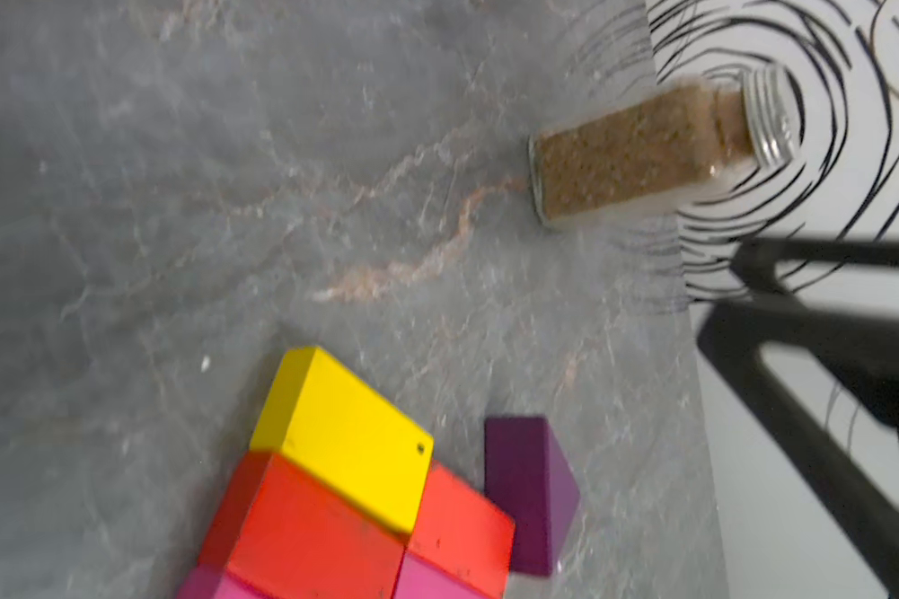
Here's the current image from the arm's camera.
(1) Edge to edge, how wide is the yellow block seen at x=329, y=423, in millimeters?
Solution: The yellow block seen at x=329, y=423 has a width of 31 mm.
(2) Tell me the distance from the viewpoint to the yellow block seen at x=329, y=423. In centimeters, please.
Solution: Seen from the camera, the yellow block seen at x=329, y=423 lies at a depth of 17.2 cm.
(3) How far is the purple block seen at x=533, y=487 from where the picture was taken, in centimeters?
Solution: Seen from the camera, the purple block seen at x=533, y=487 lies at a depth of 23.9 cm.
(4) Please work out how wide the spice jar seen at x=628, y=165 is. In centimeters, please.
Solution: The real-world width of the spice jar seen at x=628, y=165 is close to 4.9 cm.
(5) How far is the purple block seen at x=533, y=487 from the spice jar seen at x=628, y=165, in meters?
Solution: A straight line from the purple block seen at x=533, y=487 to the spice jar seen at x=628, y=165 would be 0.150 m long.
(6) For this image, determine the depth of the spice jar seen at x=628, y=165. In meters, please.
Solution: The estimated depth of the spice jar seen at x=628, y=165 from the camera is 0.289 m.
